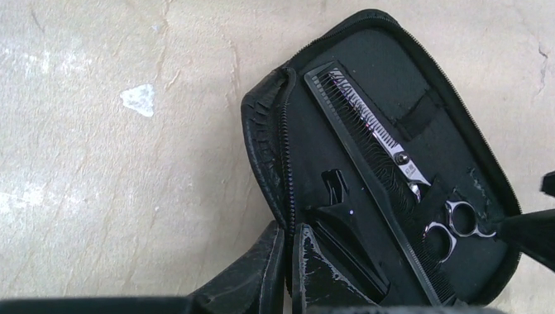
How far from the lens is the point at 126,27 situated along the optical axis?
0.647 ft

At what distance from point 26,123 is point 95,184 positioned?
0.040m

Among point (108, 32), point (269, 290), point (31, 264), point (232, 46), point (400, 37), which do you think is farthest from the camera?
point (400, 37)

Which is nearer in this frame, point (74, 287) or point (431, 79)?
point (74, 287)

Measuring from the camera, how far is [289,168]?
15.1cm

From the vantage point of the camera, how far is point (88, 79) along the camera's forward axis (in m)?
0.187

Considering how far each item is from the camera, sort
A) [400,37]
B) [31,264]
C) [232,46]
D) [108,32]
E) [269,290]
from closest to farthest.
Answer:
[269,290]
[31,264]
[108,32]
[232,46]
[400,37]

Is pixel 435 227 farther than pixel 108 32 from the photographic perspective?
Yes

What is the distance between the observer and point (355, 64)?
23.3 cm

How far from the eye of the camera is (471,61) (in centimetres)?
27.6

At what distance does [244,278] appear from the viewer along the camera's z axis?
0.086m

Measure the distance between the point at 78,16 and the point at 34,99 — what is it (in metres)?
0.048

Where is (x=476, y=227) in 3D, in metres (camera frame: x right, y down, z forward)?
(0.140, 0.049, 0.235)

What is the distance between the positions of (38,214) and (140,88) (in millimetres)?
77

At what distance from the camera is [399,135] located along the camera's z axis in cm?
23.1

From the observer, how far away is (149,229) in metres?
0.183

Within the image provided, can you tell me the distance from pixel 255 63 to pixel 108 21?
7.9 centimetres

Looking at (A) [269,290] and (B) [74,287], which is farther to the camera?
(B) [74,287]

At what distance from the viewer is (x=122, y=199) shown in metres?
0.182

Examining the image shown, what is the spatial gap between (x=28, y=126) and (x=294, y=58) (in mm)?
138

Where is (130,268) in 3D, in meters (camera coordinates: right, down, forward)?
(-0.071, 0.054, 0.177)

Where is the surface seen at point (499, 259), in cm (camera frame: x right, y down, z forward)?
(16.3, 7.5, 24.2)

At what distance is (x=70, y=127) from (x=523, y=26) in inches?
14.24
